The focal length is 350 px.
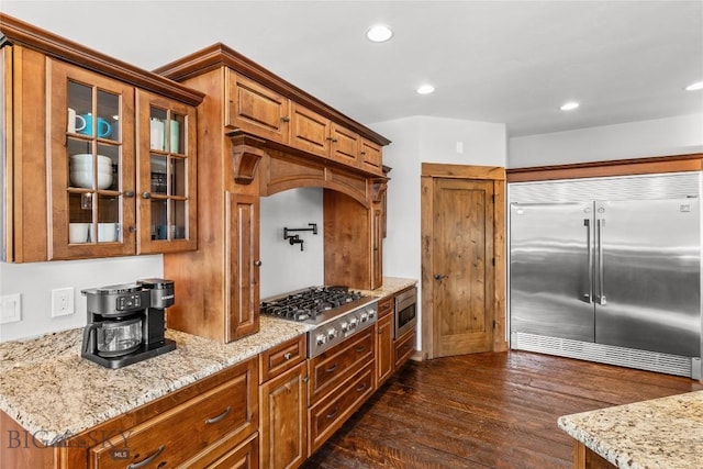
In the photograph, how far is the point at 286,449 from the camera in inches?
75.4

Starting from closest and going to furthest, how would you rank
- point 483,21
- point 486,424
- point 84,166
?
point 84,166, point 483,21, point 486,424

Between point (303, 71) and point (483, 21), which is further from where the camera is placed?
point (303, 71)

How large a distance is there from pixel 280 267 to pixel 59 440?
2.10 metres

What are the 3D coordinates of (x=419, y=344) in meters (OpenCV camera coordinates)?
(0.75, 1.22, 3.88)

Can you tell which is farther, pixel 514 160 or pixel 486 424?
pixel 514 160

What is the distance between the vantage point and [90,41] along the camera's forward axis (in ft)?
7.14

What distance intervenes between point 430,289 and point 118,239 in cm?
307

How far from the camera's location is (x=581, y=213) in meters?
3.77

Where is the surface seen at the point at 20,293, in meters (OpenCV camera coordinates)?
(-1.53, 0.27, 1.62)

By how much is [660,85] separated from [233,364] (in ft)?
13.1

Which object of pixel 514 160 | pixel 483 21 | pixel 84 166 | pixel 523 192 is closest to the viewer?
pixel 84 166

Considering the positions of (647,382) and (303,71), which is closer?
(303,71)

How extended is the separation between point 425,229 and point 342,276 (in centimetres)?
111

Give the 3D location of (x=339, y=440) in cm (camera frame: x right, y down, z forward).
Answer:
(-8, 143, 242)

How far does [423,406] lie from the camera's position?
2.87 m

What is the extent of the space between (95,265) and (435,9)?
230 centimetres

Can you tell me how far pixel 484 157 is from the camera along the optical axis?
13.3 ft

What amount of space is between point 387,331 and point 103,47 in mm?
2968

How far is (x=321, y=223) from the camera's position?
3.59 m

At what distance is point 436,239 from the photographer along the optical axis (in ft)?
12.9

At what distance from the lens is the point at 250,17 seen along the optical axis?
1959 mm

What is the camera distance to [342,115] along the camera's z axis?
268 centimetres
